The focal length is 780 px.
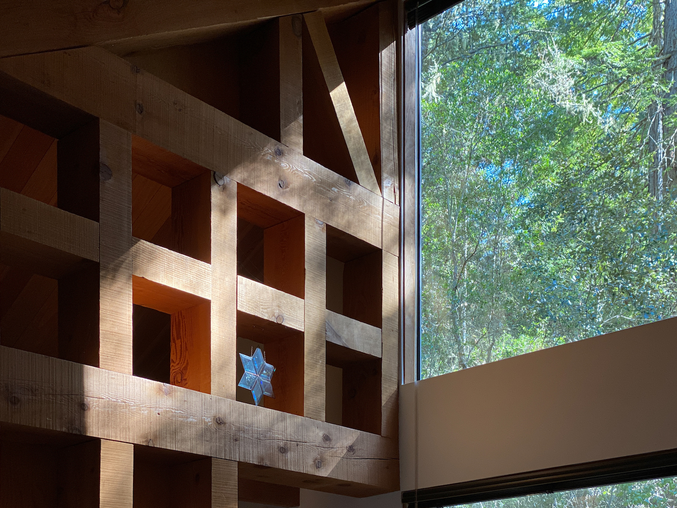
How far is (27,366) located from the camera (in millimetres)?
2367

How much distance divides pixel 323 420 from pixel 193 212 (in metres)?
1.02

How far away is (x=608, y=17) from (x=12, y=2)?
2489mm

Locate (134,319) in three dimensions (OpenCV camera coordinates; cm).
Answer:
(-112, 36, 427)

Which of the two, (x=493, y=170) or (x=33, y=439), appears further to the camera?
(x=493, y=170)

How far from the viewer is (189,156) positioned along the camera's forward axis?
3008 millimetres

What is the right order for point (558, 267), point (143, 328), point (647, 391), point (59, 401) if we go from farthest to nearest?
point (143, 328) > point (558, 267) > point (647, 391) > point (59, 401)

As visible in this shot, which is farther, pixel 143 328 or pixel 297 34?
pixel 143 328

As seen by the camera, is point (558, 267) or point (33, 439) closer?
point (33, 439)

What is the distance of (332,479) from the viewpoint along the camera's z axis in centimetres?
328

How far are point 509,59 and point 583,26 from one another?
0.37m

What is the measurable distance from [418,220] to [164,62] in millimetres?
1433

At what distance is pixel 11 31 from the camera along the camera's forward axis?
2250mm

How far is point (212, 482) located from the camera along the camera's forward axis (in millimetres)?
2807

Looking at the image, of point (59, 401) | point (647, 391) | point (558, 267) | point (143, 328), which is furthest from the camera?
point (143, 328)

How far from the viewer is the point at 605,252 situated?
3.28m

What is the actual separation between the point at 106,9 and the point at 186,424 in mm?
1445

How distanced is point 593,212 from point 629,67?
2.12 feet

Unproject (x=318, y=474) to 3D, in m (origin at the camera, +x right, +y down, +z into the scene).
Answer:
(-0.08, 0.90, 3.19)

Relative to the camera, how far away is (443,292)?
376cm

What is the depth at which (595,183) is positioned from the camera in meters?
3.37

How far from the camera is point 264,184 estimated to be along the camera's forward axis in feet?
10.8

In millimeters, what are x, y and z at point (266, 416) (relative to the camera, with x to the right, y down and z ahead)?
(-282, 633, 3049)
